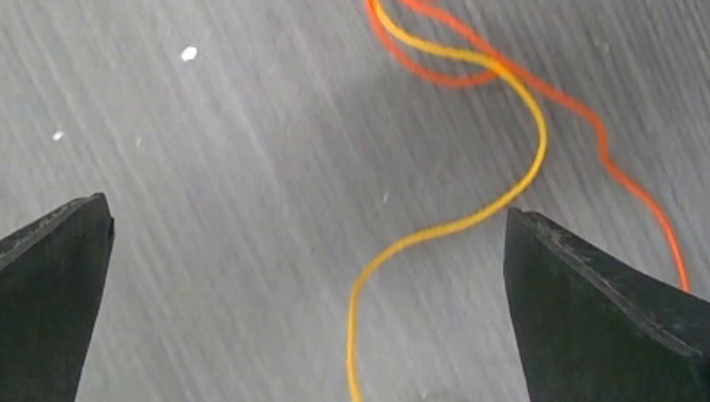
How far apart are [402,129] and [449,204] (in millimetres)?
29

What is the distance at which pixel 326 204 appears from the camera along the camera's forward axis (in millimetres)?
257

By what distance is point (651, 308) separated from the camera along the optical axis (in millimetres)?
97

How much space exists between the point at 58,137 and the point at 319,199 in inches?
3.99

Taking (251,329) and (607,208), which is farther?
(251,329)

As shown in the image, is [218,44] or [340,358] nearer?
[218,44]

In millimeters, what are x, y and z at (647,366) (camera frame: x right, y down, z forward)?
(33, 19, 90)

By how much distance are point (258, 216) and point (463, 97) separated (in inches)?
3.23

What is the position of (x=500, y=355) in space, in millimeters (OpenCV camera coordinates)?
(48, 50, 258)

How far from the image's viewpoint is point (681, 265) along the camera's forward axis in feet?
0.78

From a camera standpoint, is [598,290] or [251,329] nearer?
[598,290]

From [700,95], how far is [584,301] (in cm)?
13.9

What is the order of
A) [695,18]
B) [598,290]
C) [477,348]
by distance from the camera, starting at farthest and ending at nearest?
[477,348]
[695,18]
[598,290]

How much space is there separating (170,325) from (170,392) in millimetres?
28

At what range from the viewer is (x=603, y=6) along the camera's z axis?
0.22m

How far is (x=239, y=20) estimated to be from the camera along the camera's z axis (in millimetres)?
246

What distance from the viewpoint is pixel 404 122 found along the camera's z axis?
0.24 meters

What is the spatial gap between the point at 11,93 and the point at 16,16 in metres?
0.03

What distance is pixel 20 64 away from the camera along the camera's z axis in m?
0.27

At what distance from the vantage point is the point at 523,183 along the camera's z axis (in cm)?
23.7

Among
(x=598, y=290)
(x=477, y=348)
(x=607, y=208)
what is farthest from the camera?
(x=477, y=348)

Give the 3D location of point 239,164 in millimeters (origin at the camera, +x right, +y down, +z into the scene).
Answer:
(-40, -13, 260)

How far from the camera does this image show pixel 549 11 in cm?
22.4
